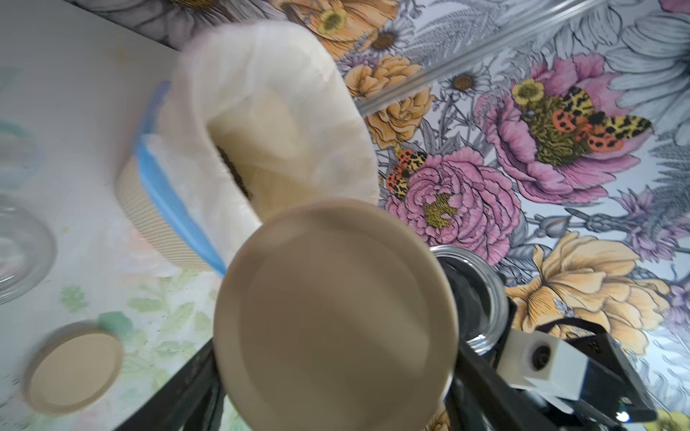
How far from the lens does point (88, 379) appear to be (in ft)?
0.989

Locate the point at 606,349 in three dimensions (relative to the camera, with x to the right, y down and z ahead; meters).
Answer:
(0.246, 0.121, 0.222)

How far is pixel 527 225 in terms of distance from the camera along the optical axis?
0.608 metres

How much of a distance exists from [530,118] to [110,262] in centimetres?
87.8

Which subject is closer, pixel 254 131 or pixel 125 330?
pixel 125 330

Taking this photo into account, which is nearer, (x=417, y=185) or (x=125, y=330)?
(x=125, y=330)

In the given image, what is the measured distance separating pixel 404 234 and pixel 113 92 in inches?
19.73

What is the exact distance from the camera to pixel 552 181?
0.576m

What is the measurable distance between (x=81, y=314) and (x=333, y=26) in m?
0.604

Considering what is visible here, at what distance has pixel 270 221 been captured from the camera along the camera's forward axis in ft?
0.263

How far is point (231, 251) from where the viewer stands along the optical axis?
0.741 feet

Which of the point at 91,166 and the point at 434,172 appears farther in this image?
the point at 434,172

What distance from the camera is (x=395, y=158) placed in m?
0.795

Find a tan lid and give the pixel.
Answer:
(335, 313)

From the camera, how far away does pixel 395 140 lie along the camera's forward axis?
0.793 meters

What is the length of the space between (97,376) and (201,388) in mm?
385

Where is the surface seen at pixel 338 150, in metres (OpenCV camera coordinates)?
(0.001, -0.090, 0.399)

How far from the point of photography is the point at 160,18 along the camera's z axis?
409 millimetres
